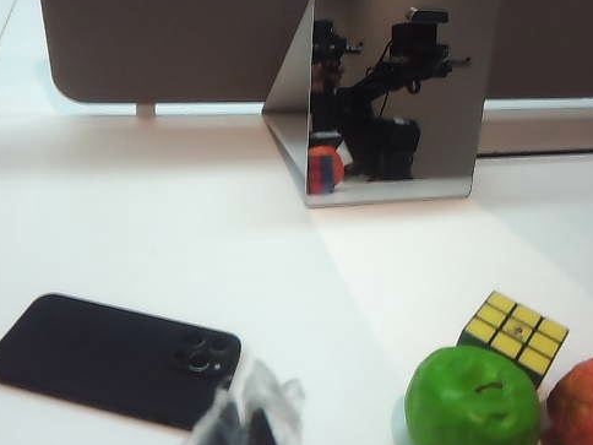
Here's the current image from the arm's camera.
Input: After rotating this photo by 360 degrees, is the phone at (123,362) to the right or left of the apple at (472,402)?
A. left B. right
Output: A
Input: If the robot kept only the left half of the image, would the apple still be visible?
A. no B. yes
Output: A
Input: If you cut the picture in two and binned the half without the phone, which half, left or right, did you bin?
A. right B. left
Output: A
